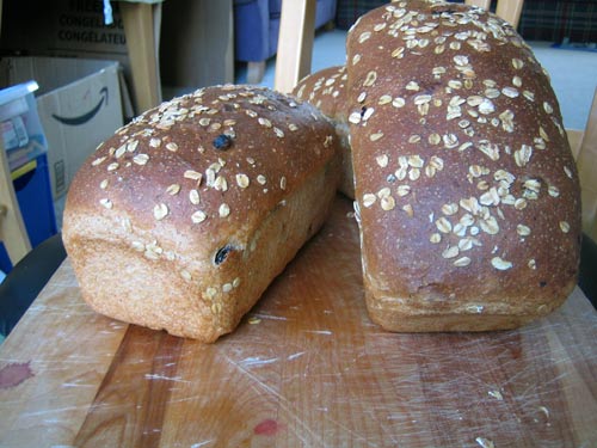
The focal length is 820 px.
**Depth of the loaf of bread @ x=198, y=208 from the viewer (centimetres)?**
About 51.2 centimetres.

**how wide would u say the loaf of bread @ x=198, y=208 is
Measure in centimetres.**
About 14.0 centimetres.

